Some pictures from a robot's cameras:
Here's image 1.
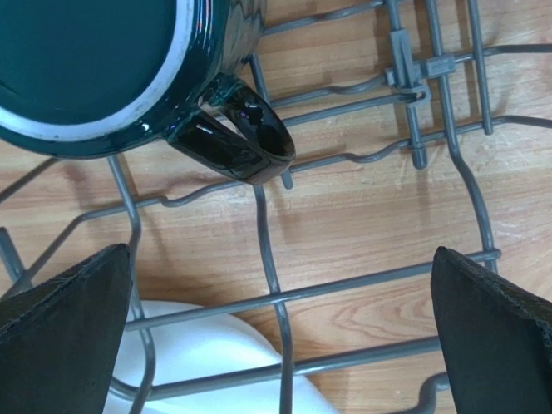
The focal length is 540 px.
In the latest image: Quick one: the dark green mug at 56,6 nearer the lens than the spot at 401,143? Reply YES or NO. YES.
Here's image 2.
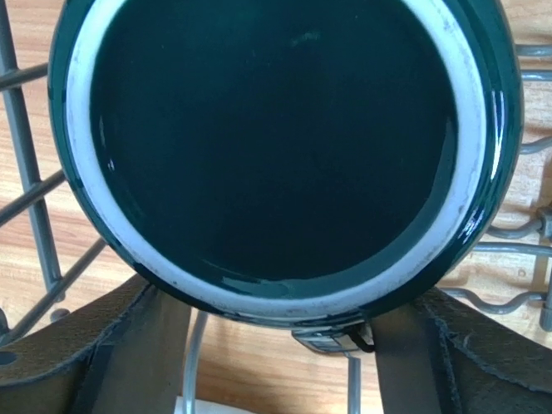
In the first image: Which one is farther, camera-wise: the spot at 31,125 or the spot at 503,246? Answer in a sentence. Comparing the spot at 503,246 and the spot at 31,125, the more distant object is the spot at 503,246.
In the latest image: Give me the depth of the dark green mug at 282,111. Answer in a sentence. The dark green mug at 282,111 lies at roughly 83 millimetres from the camera.
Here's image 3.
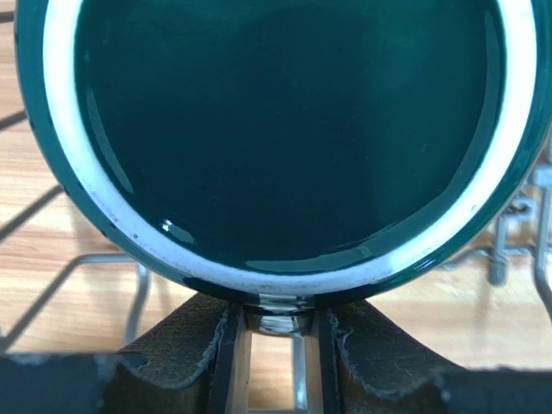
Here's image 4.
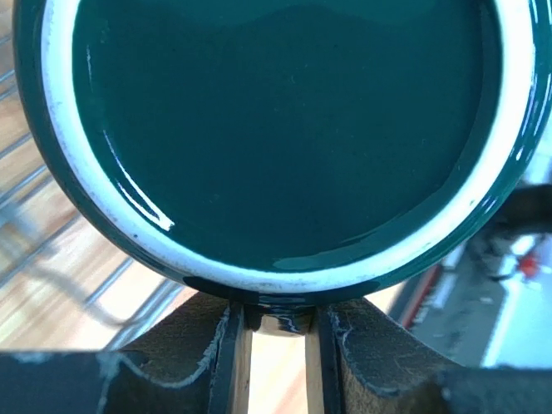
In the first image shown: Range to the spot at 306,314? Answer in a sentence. The range from the camera to the spot at 306,314 is 265 millimetres.
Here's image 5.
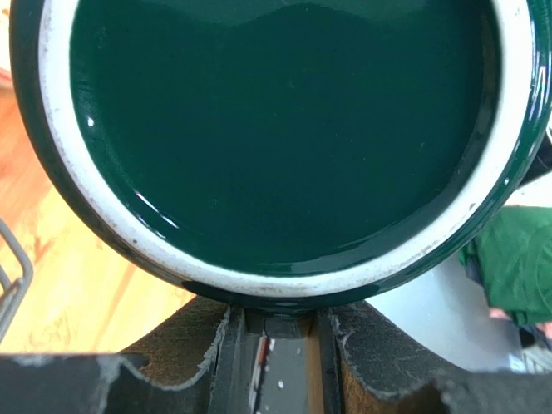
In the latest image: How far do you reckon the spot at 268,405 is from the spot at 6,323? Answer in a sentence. The actual distance between the spot at 268,405 and the spot at 6,323 is close to 275 millimetres.
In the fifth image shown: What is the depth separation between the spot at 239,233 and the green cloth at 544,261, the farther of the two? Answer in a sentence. The green cloth at 544,261 is farther from the camera than the spot at 239,233 by 765 millimetres.
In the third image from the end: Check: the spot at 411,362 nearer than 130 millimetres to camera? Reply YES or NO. YES.
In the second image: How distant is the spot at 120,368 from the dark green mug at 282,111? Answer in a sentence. The segment joining the dark green mug at 282,111 and the spot at 120,368 has a length of 46 millimetres.
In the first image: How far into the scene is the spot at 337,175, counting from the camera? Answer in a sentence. The image puts the spot at 337,175 at a depth of 237 millimetres.
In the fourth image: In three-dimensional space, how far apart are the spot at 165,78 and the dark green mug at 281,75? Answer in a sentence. The 3D distance between the spot at 165,78 and the dark green mug at 281,75 comes to 19 millimetres.
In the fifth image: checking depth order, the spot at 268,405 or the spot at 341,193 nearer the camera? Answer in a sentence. Measured from the camera, the closer of the spot at 268,405 and the spot at 341,193 is the spot at 341,193.
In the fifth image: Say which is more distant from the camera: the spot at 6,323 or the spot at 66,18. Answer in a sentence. When the spot at 6,323 and the spot at 66,18 are compared by camera distance, the farther is the spot at 6,323.
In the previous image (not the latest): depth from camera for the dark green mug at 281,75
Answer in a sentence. Seen from the camera, the dark green mug at 281,75 lies at a depth of 86 millimetres.
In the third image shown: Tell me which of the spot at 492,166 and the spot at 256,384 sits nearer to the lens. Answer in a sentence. Of the two, the spot at 492,166 and the spot at 256,384, the one nearest the camera is the spot at 492,166.
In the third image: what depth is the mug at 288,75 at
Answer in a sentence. The camera sees the mug at 288,75 at a depth of 89 millimetres.
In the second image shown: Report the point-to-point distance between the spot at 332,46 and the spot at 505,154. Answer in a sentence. The 3D distance between the spot at 332,46 and the spot at 505,154 comes to 30 millimetres.
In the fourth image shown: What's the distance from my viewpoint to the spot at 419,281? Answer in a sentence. The spot at 419,281 is at a depth of 591 millimetres.
